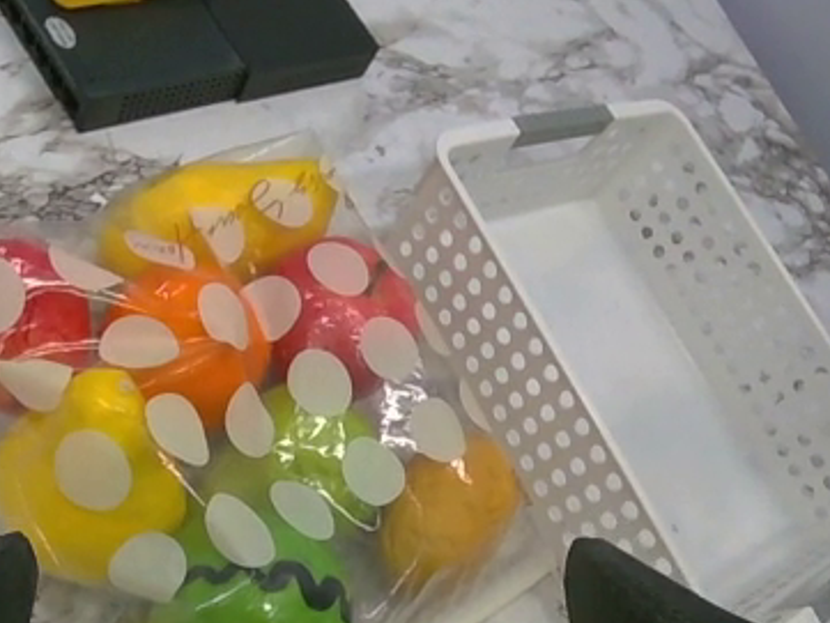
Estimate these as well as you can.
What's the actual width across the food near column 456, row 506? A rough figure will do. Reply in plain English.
Around 5 cm, I'd say.
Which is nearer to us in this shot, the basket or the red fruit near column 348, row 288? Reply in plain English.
The red fruit is closer.
